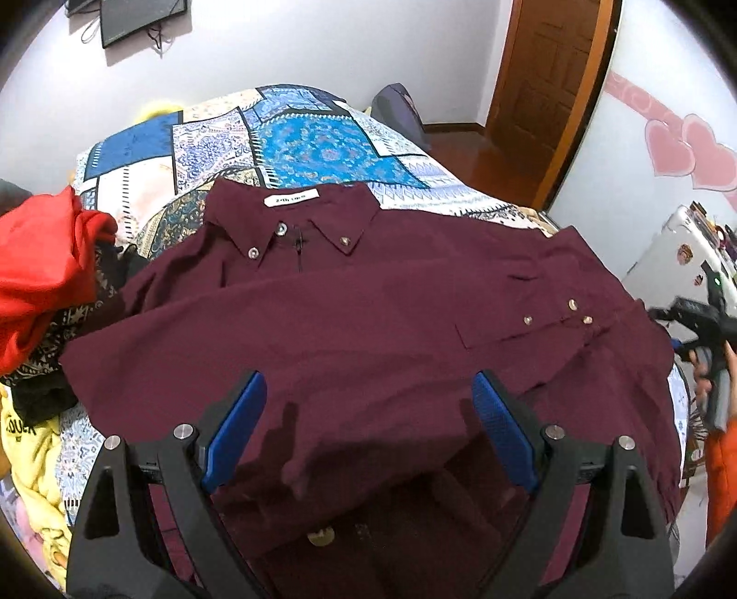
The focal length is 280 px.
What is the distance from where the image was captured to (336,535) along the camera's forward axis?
9.0 cm

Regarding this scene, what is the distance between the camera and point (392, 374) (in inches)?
6.71

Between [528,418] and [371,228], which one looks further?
[371,228]

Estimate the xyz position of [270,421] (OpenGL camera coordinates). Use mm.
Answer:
(-56, -70, -143)

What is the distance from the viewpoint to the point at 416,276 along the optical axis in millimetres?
238

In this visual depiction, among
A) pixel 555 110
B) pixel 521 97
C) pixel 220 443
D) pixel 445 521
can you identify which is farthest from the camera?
pixel 521 97

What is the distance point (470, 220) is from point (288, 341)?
0.258 meters

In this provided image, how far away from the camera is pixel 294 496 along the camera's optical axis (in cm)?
10.4

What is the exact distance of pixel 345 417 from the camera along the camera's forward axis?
14.7 cm

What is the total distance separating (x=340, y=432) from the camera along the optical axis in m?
0.139

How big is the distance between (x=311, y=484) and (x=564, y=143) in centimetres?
121.2

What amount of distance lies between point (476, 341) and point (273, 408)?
0.149 metres

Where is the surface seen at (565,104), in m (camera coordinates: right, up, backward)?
(1.132, 1.117, -1.049)

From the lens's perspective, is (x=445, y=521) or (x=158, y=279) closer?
(x=445, y=521)

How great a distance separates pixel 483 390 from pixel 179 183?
541 mm

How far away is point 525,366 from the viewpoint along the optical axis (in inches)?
7.34

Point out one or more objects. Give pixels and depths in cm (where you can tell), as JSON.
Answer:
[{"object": "patterned bed cover", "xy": [295, 138], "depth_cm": 41.9}, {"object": "red garment", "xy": [42, 267]}, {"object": "large maroon button-down shirt", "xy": [350, 323], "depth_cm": 19.9}]

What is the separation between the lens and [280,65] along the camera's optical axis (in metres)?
0.922
